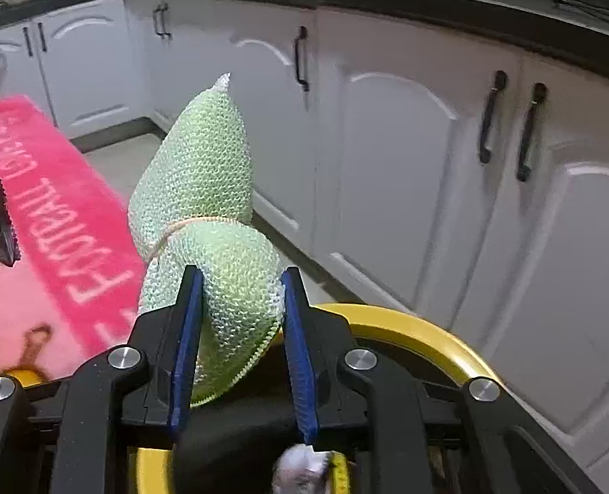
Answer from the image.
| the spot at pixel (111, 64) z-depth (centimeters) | 148.7 |
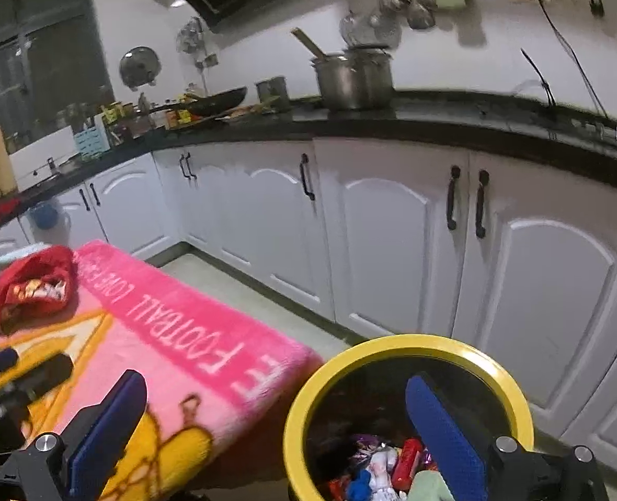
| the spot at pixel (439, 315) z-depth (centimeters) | 70.1 |
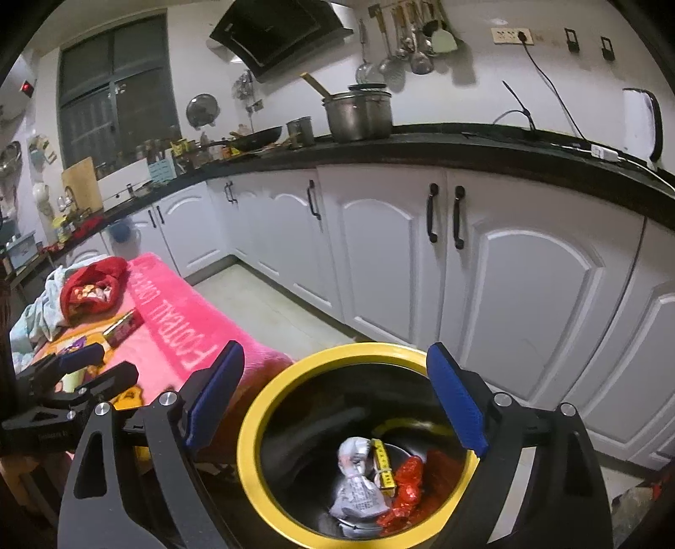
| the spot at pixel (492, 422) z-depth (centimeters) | 6.3 |
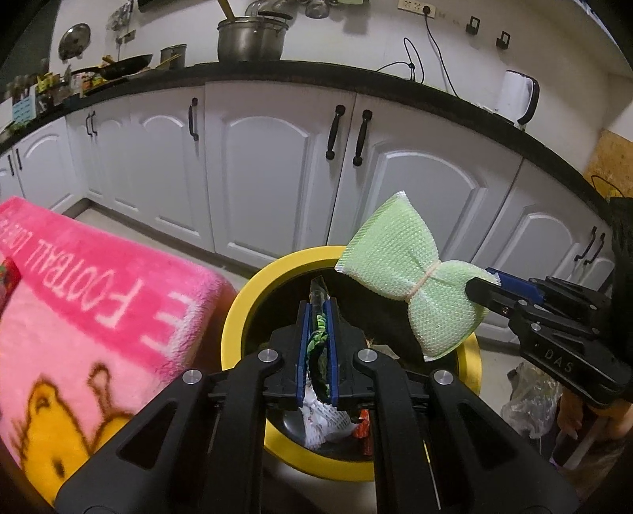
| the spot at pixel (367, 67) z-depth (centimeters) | 76.7 |
